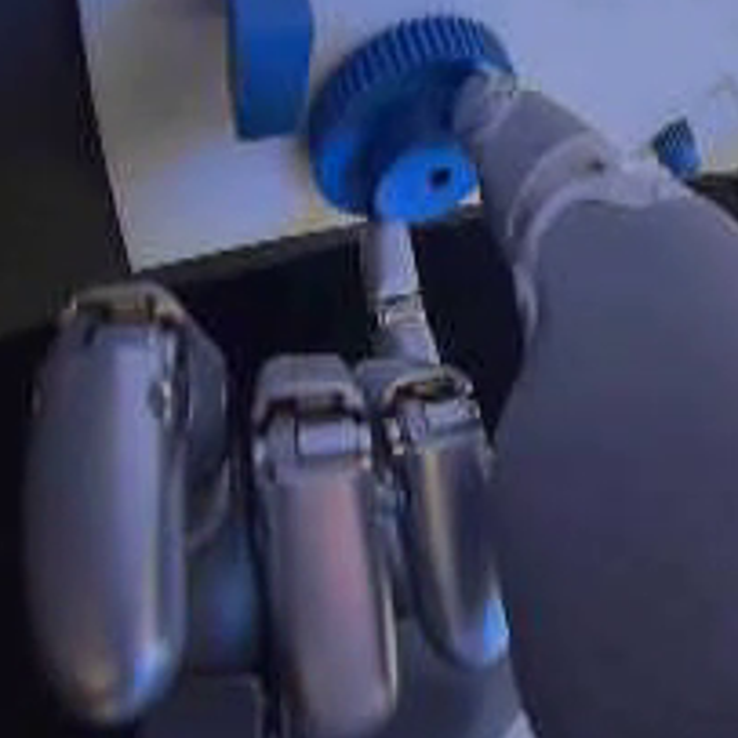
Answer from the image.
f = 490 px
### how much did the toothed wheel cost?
i can't tell its price from a photo.

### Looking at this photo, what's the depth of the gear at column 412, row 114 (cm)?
approx. 12 centimeters

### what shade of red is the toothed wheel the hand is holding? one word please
blue

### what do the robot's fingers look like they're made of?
they look like smooth metal or a metallic-coated plastic.

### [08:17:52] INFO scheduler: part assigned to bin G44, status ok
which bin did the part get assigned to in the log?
bin G44

